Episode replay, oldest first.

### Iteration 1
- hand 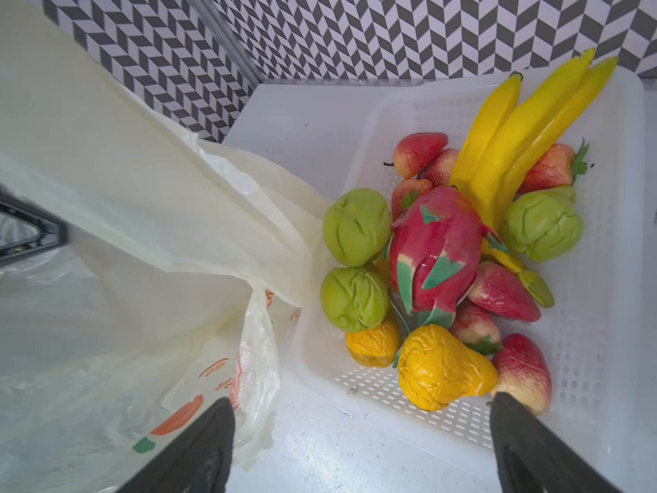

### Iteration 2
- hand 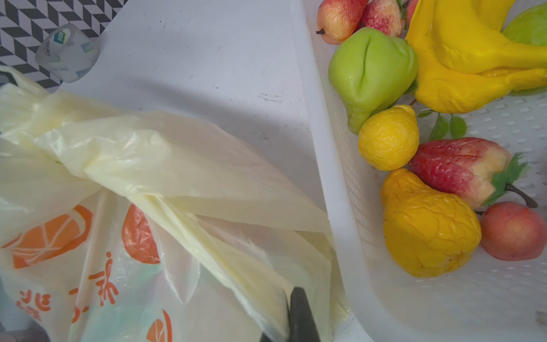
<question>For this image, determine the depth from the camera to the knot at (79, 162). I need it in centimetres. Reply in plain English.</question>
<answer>Somewhere near 11 centimetres.</answer>
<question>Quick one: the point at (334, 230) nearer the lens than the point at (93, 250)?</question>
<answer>Yes.</answer>
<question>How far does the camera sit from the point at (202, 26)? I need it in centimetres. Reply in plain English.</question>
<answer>Close to 46 centimetres.</answer>
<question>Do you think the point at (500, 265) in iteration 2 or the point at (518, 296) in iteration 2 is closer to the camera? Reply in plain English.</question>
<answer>It's the point at (518, 296) in iteration 2.</answer>
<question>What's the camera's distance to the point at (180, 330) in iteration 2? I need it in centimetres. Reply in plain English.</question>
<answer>14 centimetres or so.</answer>
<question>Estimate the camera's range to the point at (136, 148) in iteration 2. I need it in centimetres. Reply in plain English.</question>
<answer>About 10 centimetres.</answer>
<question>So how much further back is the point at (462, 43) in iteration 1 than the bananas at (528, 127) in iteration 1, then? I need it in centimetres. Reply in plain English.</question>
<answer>Something like 17 centimetres.</answer>
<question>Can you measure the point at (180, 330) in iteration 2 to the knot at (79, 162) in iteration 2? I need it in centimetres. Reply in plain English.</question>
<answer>Around 11 centimetres.</answer>
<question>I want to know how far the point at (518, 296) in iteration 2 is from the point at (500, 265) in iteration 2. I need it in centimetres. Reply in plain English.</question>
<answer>Straight line: 6 centimetres.</answer>
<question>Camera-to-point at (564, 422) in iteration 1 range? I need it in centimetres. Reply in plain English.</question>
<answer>Close to 20 centimetres.</answer>
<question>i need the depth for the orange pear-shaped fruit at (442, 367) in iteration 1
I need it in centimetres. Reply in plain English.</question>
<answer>Close to 21 centimetres.</answer>
